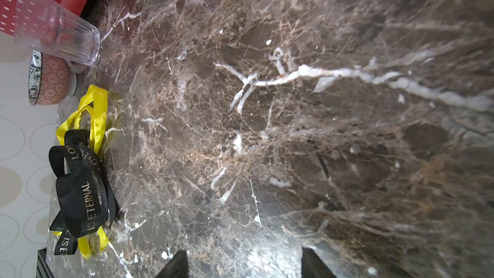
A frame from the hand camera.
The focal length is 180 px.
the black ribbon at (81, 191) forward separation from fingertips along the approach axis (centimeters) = 17.8
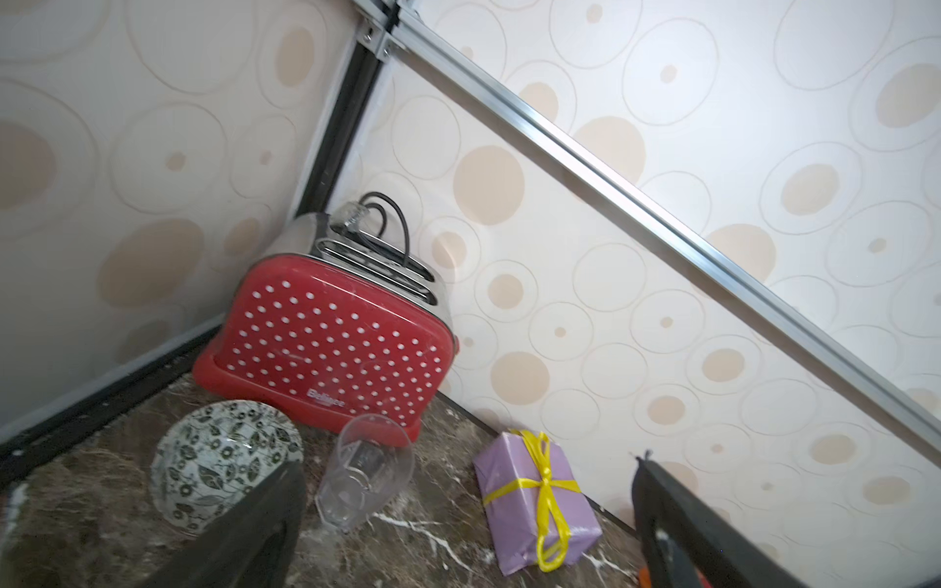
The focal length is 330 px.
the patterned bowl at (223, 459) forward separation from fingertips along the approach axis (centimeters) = 15.9
